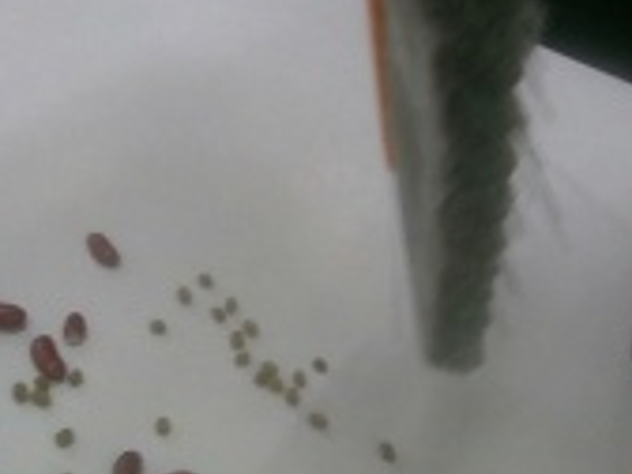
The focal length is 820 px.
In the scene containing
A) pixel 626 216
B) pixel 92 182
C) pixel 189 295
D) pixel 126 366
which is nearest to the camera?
pixel 126 366

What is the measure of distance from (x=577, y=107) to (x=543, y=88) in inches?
0.82

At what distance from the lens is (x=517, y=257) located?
349 mm

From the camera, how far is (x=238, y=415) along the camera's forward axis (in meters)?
0.254

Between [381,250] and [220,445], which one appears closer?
[220,445]

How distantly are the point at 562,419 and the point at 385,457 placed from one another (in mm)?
68

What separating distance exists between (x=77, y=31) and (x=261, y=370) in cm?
22.6

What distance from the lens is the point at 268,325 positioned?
0.937ft

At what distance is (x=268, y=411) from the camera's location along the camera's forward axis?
10.15 inches

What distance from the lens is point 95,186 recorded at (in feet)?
1.038

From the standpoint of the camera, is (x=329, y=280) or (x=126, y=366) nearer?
(x=126, y=366)

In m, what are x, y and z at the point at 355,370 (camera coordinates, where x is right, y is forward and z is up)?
(0.012, 0.280, -0.044)

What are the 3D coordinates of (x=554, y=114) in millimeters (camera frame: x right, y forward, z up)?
(126, 453, 66)

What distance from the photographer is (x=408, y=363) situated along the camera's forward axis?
288mm

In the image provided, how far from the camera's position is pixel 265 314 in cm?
28.8

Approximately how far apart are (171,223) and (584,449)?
0.530 feet

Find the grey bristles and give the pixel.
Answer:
[460, 133]

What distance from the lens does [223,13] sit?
45.7 centimetres
